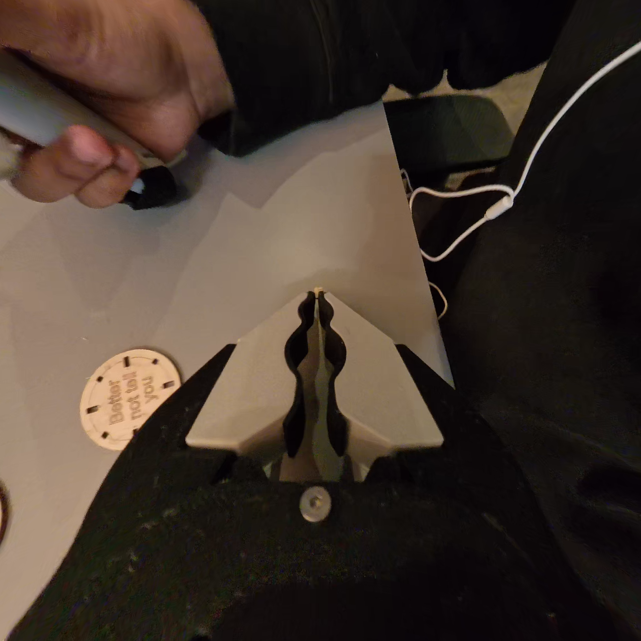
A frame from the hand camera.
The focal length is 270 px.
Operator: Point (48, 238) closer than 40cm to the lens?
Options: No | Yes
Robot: Yes
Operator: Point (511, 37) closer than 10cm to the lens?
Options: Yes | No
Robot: No
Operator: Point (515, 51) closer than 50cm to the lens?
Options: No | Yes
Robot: Yes
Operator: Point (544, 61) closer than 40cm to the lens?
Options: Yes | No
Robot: Yes
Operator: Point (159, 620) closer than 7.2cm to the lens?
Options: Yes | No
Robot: Yes
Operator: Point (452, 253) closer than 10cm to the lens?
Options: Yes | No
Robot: No
